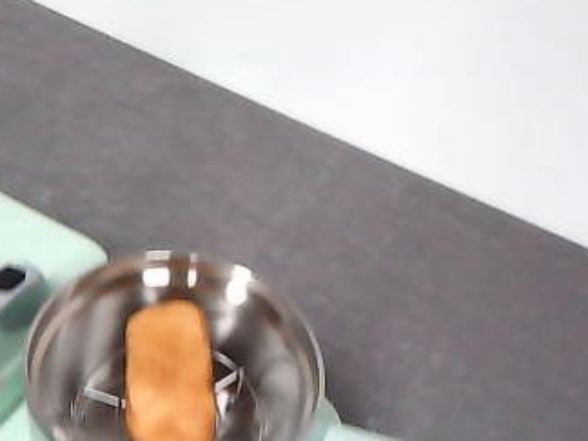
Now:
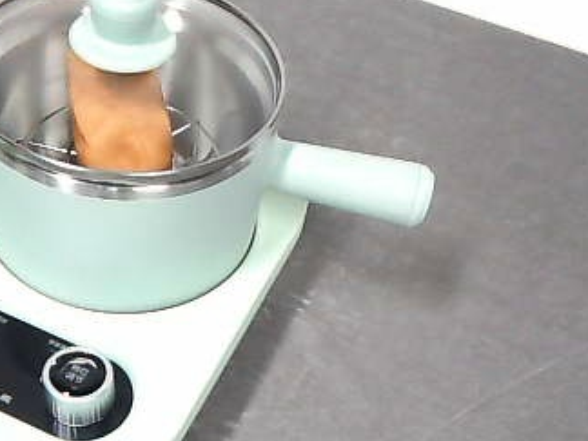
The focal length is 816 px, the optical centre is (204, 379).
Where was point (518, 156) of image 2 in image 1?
[554, 381]
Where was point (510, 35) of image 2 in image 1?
[558, 242]
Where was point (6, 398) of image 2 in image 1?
out of view
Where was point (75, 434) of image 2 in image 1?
out of view
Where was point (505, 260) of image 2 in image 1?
out of view
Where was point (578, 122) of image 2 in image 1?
out of view
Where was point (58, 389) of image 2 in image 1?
out of view
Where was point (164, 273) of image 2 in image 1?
out of view
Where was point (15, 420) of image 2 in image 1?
out of view
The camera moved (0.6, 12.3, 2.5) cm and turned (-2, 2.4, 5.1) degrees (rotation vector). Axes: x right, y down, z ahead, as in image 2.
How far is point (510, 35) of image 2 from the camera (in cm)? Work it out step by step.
Same point in image 1: (558, 242)
Lens distortion: small
With the camera's turn undone = (558, 242) rotated by (2, -2.4, -5.1) degrees = (506, 186)
Disparity in y = 186 - 35 = 151 px
Pixels from centre = 186 - 379 = -193 px
Depth = (focal length * move down - pixels from centre * move ahead) / disparity = (816 * 12.3 - (-193) * 2.5) / 151 = (10036.8 - (-482.5)) / 151 = 10519.3 / 151 = 69.7 cm
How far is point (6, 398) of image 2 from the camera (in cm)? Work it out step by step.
Same point in image 1: out of view, so can't triangulate
Depth ~ 38.9 cm
